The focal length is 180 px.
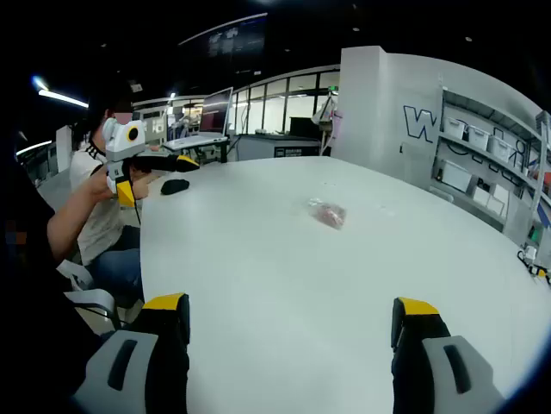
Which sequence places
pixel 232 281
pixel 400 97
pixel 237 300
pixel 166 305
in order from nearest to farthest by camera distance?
pixel 166 305, pixel 237 300, pixel 232 281, pixel 400 97

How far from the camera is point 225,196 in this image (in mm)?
488

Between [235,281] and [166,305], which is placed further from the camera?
[235,281]

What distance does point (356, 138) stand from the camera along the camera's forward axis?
2.473m

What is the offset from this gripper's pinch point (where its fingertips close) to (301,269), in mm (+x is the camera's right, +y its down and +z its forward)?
(14, 27, 138)

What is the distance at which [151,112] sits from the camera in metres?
3.854

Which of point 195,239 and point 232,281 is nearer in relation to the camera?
point 232,281

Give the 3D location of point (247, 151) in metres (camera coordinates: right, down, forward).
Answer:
(-0.585, -0.986, 2.659)

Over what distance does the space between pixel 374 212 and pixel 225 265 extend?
41.9 cm

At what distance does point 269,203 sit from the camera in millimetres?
469

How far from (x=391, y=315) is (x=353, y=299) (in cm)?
6.1

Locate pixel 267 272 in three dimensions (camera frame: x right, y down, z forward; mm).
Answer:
(-26, 84, 254)

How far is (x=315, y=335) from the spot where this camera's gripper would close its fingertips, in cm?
9.1

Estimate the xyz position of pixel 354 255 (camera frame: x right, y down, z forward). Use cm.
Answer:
(12.3, 7.2, 30.2)

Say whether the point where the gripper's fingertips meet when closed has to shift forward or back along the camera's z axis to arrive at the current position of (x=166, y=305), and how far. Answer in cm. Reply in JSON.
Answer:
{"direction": "back", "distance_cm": 5.1}

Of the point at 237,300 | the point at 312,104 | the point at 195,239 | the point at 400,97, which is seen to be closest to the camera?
the point at 237,300

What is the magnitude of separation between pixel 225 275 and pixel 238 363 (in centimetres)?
13.0

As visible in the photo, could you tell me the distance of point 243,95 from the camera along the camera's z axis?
4852 millimetres

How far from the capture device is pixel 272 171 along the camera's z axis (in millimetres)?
763

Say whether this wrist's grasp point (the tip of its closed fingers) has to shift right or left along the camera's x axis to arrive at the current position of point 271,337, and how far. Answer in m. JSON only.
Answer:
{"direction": "left", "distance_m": 0.026}

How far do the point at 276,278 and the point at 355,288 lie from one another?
115mm

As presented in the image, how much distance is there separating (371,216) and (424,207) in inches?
14.31

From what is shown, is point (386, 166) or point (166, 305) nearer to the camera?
point (166, 305)

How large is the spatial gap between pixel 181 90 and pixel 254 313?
6.397 m

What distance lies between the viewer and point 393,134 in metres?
2.197

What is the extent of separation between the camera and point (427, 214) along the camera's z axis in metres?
0.526

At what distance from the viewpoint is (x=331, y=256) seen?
29.8 centimetres
